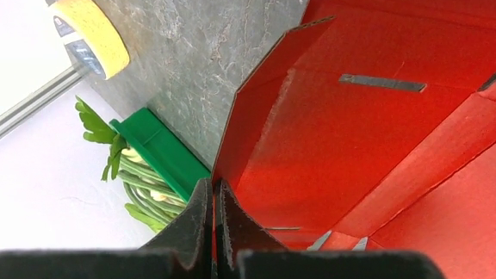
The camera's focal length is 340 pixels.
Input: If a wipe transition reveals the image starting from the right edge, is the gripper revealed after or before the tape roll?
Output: Before.
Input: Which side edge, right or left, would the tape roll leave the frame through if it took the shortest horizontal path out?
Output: Left.
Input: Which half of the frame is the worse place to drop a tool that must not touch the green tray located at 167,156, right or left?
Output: Left.
